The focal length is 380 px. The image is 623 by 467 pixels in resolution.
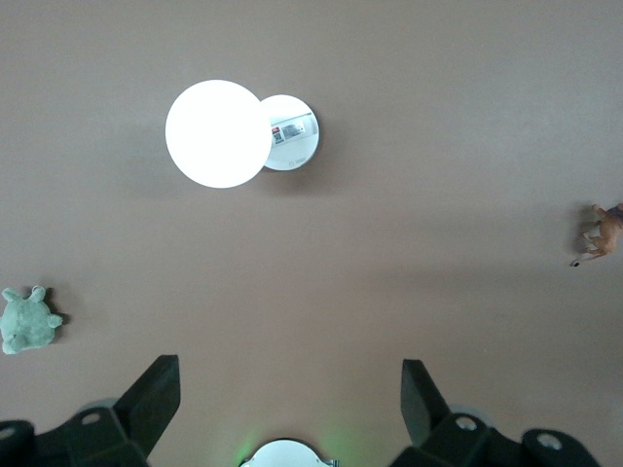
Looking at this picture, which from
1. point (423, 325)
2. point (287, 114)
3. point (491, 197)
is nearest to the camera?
point (287, 114)

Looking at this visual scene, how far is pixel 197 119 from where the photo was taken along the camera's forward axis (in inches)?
16.35

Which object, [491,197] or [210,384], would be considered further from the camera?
[210,384]

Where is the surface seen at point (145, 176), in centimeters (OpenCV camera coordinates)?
(-29.4, -10.6, 65.4)

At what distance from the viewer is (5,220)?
0.674 meters

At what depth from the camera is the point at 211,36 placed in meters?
0.609

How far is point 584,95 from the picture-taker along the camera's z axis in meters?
0.611

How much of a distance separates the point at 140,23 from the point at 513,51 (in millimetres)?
605

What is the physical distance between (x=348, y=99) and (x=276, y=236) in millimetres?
261

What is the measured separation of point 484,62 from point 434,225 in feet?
0.900

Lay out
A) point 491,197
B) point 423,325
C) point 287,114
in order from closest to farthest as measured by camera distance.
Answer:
point 287,114 < point 491,197 < point 423,325

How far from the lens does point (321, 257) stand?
2.206ft

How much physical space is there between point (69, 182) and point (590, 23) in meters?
0.901

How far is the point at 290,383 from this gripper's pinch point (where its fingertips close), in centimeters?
59.7

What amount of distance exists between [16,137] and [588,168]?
0.981 meters

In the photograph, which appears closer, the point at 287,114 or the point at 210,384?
the point at 287,114

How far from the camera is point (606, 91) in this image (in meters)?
0.609

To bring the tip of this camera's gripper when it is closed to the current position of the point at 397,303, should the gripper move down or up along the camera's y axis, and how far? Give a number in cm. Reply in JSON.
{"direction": "down", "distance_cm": 5.6}

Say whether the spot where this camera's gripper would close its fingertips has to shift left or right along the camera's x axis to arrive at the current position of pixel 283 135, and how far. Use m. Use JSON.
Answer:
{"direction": "left", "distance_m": 0.039}

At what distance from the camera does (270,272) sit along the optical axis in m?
0.680

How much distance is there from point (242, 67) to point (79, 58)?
27.3 cm

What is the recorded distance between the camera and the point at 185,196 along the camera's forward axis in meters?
0.659

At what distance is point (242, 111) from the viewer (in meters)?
0.417

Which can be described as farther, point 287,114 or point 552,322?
point 552,322

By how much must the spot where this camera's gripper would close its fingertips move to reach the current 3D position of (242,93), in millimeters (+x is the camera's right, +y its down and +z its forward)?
(-69, -221, 250)

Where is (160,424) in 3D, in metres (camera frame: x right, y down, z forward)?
(-0.055, 0.067, 0.134)

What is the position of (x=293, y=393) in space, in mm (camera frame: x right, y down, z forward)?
(-41, 300, 723)
